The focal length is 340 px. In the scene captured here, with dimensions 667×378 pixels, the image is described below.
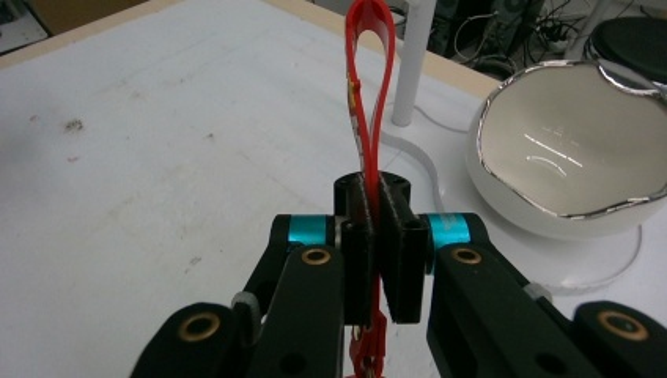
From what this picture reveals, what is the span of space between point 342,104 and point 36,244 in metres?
0.311

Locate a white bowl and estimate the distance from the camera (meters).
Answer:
(551, 148), 0.292 meters

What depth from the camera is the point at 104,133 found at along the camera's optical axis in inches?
14.36

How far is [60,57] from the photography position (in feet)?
1.506

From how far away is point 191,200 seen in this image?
1.008ft

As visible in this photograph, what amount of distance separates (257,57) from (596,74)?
1.211ft

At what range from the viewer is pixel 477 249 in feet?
0.238

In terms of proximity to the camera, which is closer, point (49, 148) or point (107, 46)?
point (49, 148)

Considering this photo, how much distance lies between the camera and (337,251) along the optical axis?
7.3cm

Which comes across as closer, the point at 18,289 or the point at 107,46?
the point at 18,289

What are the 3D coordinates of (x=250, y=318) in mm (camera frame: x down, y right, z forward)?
(24, -15, 63)

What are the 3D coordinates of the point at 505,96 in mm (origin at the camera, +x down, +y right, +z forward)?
(-73, 138, 272)

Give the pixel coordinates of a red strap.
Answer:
(370,95)

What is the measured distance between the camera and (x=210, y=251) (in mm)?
276

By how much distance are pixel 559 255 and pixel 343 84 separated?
28.3cm

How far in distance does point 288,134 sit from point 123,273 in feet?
0.635

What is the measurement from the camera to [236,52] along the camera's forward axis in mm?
460

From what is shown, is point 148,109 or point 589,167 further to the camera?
point 148,109

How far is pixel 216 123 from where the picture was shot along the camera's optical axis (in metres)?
0.372
